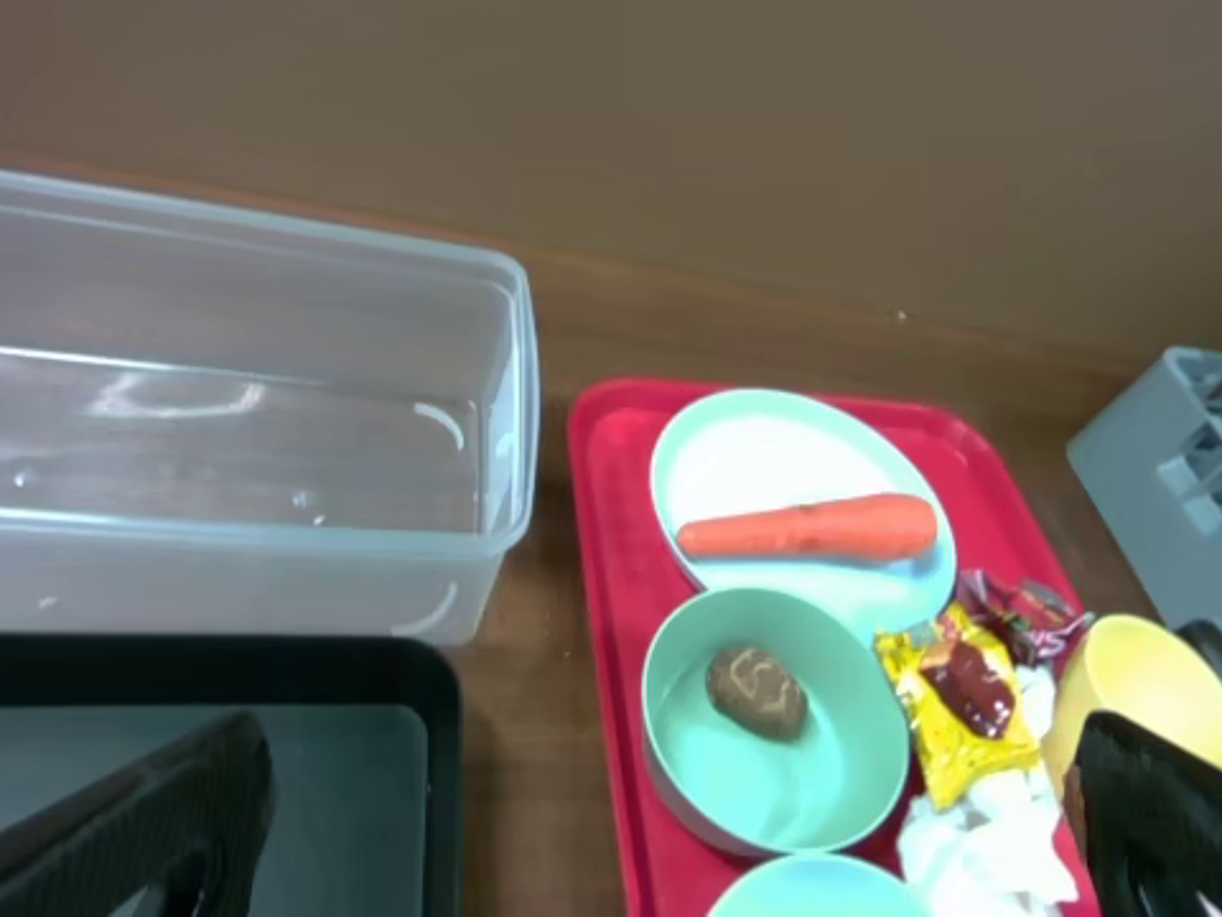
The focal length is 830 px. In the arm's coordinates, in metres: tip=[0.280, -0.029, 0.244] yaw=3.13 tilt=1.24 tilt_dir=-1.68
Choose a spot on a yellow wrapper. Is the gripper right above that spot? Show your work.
Yellow wrapper: pixel (963, 755)
Spot straight below the gripper: below the image
Error right in the image: about 0.179 m
Error up in the image: about 0.107 m
Image right, in the arm's axes = (cos(yaw), sin(yaw)) = (cos(3.13), sin(3.13)) = (-1.000, 0.012)
Image up, in the arm's axes = (-sin(yaw), cos(yaw)) = (-0.012, -1.000)
Move = error right * image right + error up * image up = 0.179 * (-1.000, 0.012) + 0.107 * (-0.012, -1.000) = (-0.180, -0.105) m
Goal = tip + move = (0.280, -0.029) + (-0.180, -0.105) = (0.100, -0.134) m
Distance to move = sqrt((-0.180)^2 + (-0.105)^2) = 0.208 m
Lined up (within 0.02 m)? 0.208 >= 0.02, so no
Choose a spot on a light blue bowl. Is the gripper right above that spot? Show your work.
Light blue bowl: pixel (798, 880)
Spot straight below the gripper: below the image
Error right in the image: about 0.111 m
Error up in the image: about 0.060 m
Image right, in the arm's axes = (cos(yaw), sin(yaw)) = (cos(3.13), sin(3.13)) = (-1.000, 0.012)
Image up, in the arm's axes = (-sin(yaw), cos(yaw)) = (-0.012, -1.000)
Move = error right * image right + error up * image up = 0.111 * (-1.000, 0.012) + 0.060 * (-0.012, -1.000) = (-0.112, -0.059) m
Goal = tip + move = (0.280, -0.029) + (-0.112, -0.059) = (0.168, -0.088) m
Distance to move = sqrt((-0.112)^2 + (-0.059)^2) = 0.127 m
Lined up (within 0.02 m)? 0.127 >= 0.02, so no
